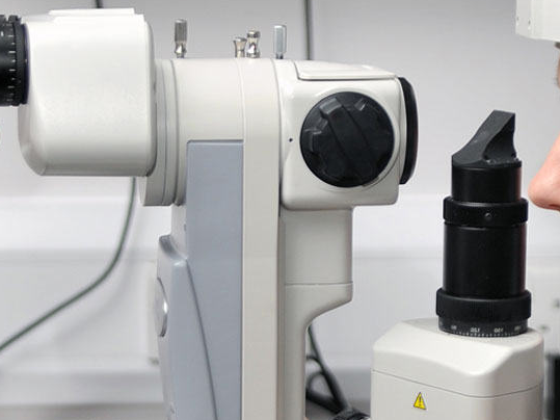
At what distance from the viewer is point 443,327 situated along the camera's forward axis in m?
0.81

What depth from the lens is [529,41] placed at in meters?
1.45

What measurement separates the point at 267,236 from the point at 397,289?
2.04 ft

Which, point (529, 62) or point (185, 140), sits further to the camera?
point (529, 62)

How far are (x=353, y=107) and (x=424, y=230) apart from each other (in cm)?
65

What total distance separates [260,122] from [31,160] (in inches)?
5.9

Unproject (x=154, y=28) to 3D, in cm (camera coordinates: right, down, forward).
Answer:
(-14, -21, 141)

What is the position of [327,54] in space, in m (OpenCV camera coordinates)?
(0.06, -0.18, 1.43)

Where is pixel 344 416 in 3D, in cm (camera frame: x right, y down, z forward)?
(5, 14, 86)

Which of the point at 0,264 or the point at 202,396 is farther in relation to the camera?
the point at 0,264

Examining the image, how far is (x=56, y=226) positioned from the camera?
56.1 inches

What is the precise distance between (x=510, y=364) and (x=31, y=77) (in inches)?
13.6

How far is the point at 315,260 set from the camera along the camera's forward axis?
2.76 feet

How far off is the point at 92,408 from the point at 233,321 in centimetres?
68

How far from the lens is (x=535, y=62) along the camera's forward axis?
4.76 ft

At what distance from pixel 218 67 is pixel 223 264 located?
131mm

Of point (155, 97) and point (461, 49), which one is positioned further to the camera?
point (461, 49)

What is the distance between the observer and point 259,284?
82 cm

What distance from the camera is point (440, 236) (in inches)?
56.3

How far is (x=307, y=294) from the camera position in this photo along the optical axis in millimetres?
845

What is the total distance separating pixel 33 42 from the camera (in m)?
0.77
